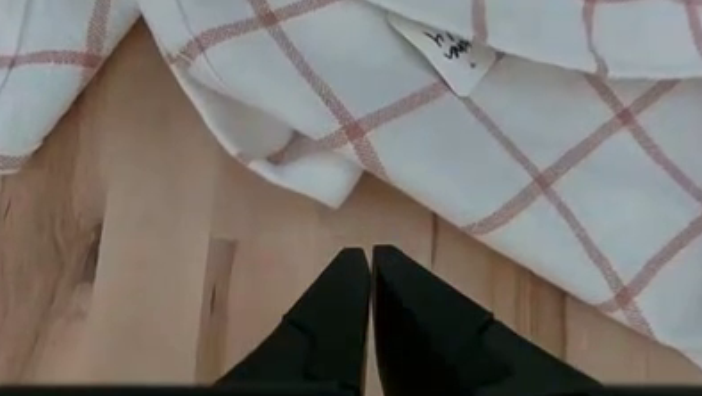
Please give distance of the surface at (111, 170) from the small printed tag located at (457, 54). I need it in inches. 6.3 inches
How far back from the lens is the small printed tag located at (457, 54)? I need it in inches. 10.1 inches
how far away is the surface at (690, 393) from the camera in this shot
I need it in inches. 1.5 inches
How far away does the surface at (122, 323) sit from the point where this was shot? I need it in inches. 9.1 inches
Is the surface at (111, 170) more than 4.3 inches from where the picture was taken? yes
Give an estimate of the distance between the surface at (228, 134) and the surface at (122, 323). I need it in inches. 3.5 inches
